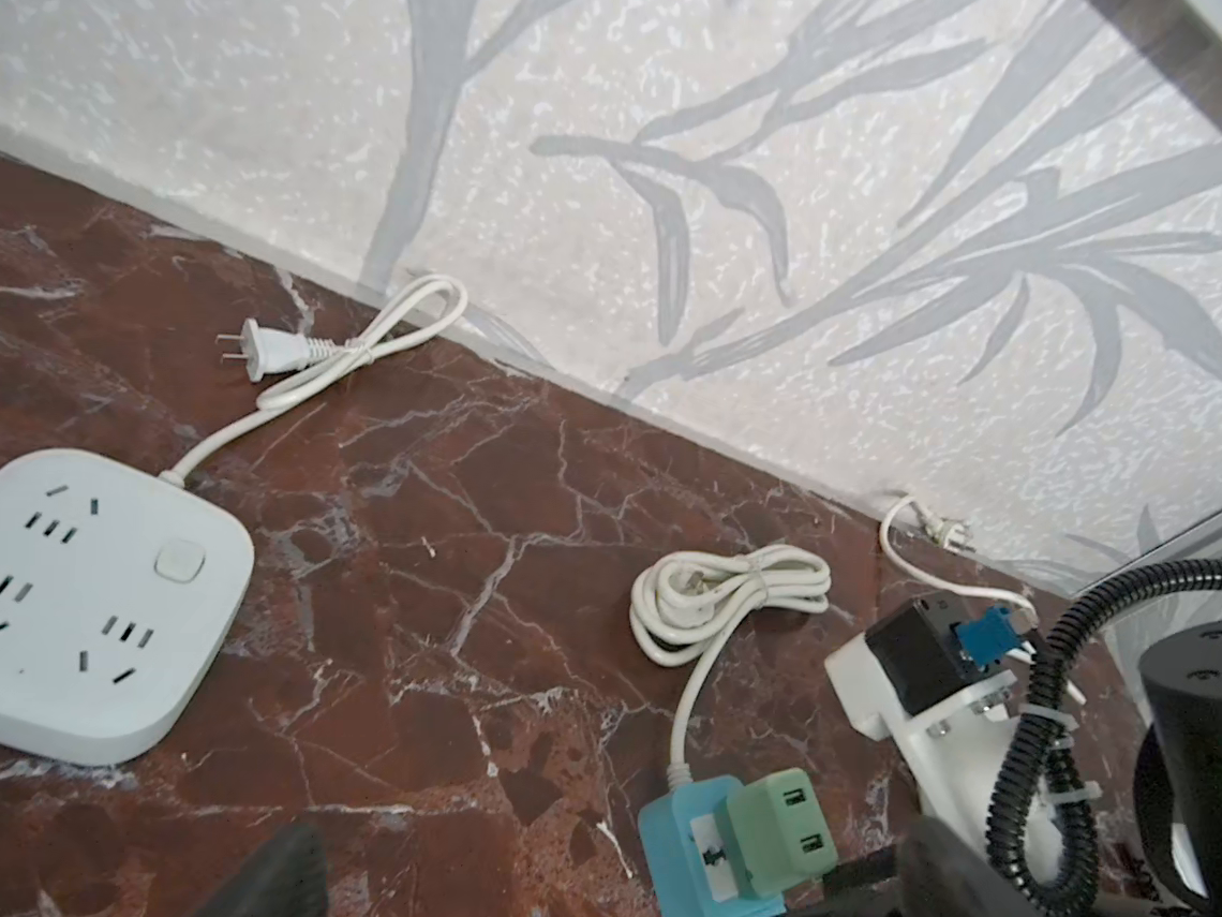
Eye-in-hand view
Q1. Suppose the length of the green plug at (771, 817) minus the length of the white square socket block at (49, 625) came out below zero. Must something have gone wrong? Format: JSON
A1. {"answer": "no"}

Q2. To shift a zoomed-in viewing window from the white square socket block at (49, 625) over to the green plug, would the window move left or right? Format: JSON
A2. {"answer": "right"}

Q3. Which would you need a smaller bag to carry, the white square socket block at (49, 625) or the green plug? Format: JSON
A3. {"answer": "the green plug"}

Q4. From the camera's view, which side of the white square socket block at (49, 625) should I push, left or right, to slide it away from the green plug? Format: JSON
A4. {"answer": "right"}

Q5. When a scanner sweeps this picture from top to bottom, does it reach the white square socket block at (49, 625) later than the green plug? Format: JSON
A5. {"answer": "no"}

